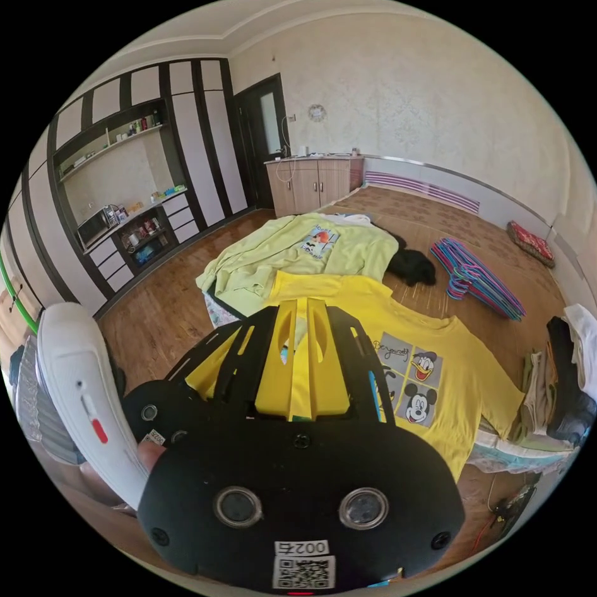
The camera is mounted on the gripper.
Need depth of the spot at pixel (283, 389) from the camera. approximately 6.4 centimeters
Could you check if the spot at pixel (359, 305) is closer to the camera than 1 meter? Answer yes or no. yes
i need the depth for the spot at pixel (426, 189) approximately 161.0 centimeters
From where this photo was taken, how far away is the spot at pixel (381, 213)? approximately 125.8 centimeters
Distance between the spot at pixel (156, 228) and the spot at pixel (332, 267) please approximately 344.2 centimeters
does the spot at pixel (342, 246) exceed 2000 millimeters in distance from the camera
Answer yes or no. no
